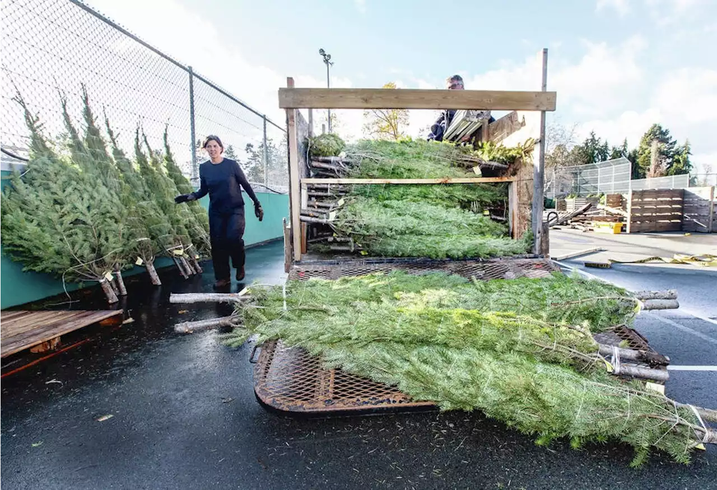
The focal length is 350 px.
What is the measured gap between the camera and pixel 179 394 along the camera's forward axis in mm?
2381

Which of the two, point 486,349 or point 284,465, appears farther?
point 486,349

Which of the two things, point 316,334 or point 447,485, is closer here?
point 447,485

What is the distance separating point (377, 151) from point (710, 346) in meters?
4.24

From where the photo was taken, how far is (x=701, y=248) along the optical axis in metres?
9.41

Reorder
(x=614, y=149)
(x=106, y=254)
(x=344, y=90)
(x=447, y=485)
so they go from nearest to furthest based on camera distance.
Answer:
(x=447, y=485), (x=344, y=90), (x=106, y=254), (x=614, y=149)

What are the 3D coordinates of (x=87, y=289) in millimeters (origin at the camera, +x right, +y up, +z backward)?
(-3962, -650, -5133)

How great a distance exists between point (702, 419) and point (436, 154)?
14.1ft

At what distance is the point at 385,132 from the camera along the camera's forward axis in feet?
70.2

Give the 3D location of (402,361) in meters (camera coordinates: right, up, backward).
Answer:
(0.26, -0.68, -2.04)

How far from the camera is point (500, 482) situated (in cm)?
158

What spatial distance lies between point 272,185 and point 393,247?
959 centimetres

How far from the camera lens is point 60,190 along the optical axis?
4215mm

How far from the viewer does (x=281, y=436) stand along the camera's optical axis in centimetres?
191

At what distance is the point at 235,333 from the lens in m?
2.70

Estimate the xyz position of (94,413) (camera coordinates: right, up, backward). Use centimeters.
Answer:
(-162, -103, -216)

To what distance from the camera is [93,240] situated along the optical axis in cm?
435

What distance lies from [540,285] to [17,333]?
4.42 metres

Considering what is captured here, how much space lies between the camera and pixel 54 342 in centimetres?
309

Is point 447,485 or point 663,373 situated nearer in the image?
point 447,485

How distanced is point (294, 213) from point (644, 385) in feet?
11.1

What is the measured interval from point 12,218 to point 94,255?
0.85 metres

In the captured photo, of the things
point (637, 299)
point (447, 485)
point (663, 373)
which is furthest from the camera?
point (637, 299)
